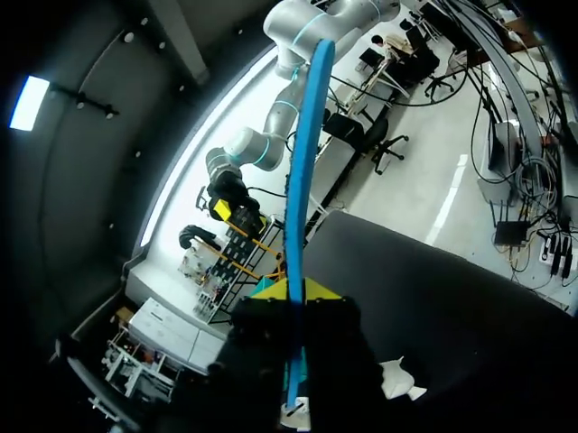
Q1. What's the camera's distance to the point at (379, 87), in feet? Digits only.
A1. 9.8

Q2. What's the camera's distance to the point at (223, 228), in feet? Digits only.
A2. 10.2

Q3. What's the camera's distance to the point at (267, 59), in feet? Digits only.
A3. 8.4

Q4. What's the camera's distance to the point at (240, 274), in feet? Digits only.
A4. 9.6

Q5. What's the camera's distance to the point at (386, 154), in feet? Digits only.
A5. 7.7

Q6. What's the camera's distance to the point at (138, 198), in feet? Digits only.
A6. 8.1

Q7. The point at (379, 87) and the point at (193, 166): distance, in feet? Digits only.
A7. 12.9

